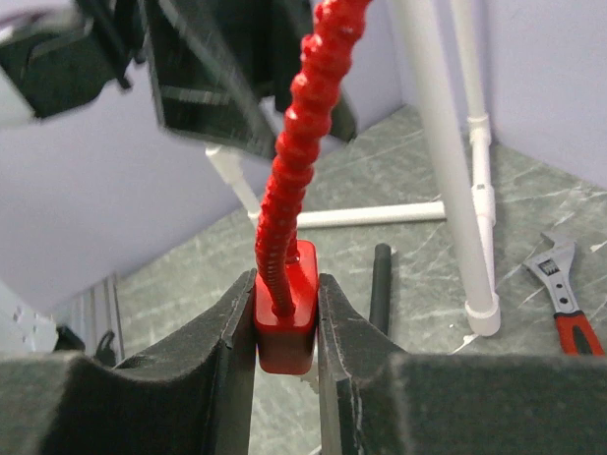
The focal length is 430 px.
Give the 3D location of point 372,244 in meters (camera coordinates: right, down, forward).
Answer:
(0.105, 0.026, 0.655)

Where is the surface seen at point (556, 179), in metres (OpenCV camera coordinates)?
(0.366, -0.070, 0.612)

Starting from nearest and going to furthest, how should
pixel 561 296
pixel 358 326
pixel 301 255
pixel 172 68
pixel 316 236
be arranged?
pixel 358 326, pixel 301 255, pixel 172 68, pixel 561 296, pixel 316 236

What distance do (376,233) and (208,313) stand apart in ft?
1.912

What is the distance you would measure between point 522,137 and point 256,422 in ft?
1.877

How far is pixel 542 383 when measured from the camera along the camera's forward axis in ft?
0.104

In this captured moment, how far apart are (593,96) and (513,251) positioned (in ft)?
0.704

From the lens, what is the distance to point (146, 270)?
2.717ft

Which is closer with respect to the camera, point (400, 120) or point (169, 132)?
point (169, 132)

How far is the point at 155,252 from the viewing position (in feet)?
2.837

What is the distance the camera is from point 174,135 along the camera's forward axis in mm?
237

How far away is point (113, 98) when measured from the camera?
0.694 meters

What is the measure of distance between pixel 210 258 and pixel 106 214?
0.209 m

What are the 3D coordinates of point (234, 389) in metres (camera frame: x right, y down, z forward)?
(-0.015, 0.036, 0.095)

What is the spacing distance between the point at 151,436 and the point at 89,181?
78.2 cm

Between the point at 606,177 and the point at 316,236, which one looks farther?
the point at 316,236

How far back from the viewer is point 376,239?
2.163ft

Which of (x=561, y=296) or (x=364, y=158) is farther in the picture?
(x=364, y=158)

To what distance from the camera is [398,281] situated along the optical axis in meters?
0.587

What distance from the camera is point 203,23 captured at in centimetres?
20.0

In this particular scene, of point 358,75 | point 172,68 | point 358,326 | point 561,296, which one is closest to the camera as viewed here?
point 358,326

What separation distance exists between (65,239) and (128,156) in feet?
0.642

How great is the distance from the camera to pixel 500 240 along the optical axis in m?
0.572
